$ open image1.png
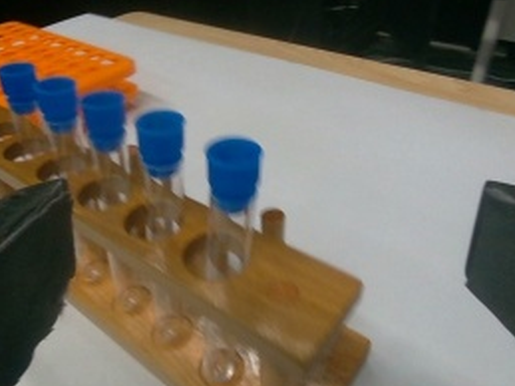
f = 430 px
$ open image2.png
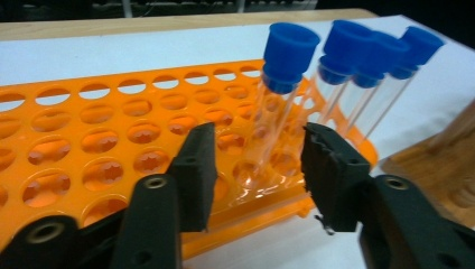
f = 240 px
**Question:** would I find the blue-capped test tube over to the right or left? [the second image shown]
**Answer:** right

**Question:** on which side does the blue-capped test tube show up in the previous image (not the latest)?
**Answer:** left

